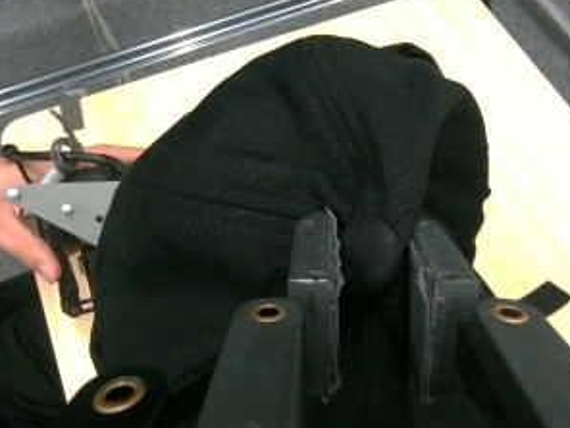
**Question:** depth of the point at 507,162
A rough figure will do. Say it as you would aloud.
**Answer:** forty-four centimetres

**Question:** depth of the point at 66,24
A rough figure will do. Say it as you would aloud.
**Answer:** one hundred thirty-five centimetres

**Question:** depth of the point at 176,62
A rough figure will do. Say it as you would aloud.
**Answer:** one hundred twenty-nine centimetres

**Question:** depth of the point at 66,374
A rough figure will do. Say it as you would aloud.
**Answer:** thirty-seven centimetres

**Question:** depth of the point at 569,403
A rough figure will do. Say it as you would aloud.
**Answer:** five centimetres

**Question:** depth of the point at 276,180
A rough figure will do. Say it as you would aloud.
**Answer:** eleven centimetres

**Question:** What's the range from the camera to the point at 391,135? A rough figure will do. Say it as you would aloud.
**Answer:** ten centimetres

